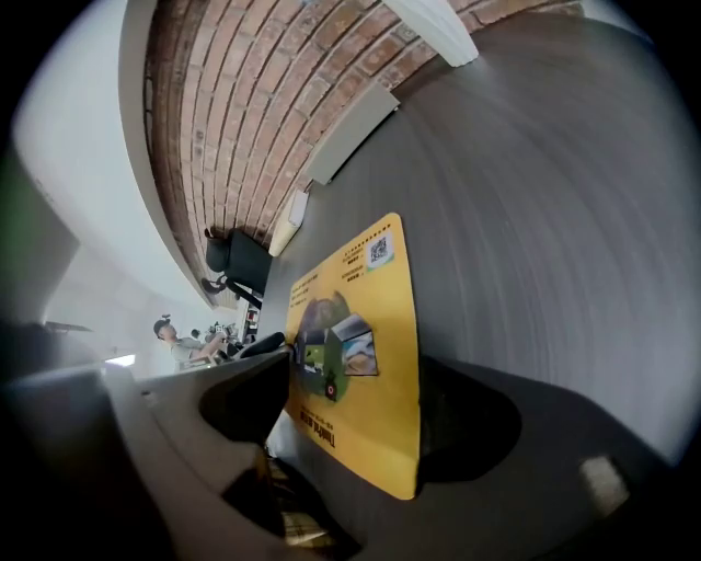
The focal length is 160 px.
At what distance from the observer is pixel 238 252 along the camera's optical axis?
0.849 metres

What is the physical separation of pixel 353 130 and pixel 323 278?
0.289 m

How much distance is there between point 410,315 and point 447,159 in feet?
0.464

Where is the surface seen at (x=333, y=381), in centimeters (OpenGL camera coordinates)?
(-2.1, -11.2, -15.9)

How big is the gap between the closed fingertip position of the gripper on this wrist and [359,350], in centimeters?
4.1

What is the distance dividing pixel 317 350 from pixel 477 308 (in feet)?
0.609

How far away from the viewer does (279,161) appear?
0.465 metres

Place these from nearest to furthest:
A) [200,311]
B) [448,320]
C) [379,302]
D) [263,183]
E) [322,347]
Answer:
[448,320] < [379,302] < [322,347] < [263,183] < [200,311]

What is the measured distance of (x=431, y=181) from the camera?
130mm

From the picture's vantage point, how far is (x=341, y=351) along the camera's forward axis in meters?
0.163

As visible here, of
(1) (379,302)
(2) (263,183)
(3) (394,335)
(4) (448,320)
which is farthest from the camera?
(2) (263,183)

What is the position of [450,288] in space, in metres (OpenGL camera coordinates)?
(0.062, -0.008, -0.096)

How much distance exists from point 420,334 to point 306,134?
0.567 metres

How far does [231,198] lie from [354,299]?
31.02 inches

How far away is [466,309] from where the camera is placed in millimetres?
85

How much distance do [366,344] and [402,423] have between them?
6.8 cm

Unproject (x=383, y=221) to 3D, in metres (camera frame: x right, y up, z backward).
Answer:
(0.032, 0.057, -0.166)

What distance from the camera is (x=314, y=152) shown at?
312 mm

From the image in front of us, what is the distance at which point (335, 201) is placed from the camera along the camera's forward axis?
0.987ft

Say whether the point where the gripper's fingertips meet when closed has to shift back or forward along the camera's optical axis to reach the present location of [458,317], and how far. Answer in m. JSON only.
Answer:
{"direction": "back", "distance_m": 0.019}

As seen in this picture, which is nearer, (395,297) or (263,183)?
(395,297)

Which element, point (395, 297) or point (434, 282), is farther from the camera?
point (395, 297)

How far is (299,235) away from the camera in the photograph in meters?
0.447

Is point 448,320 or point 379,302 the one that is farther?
point 379,302

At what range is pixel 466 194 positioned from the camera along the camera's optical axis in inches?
3.97

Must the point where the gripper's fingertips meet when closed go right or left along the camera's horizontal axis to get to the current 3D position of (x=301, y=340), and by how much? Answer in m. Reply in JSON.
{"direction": "left", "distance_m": 0.075}

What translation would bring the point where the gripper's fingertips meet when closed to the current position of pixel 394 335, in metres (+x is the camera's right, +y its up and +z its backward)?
(0.038, 0.008, -0.013)
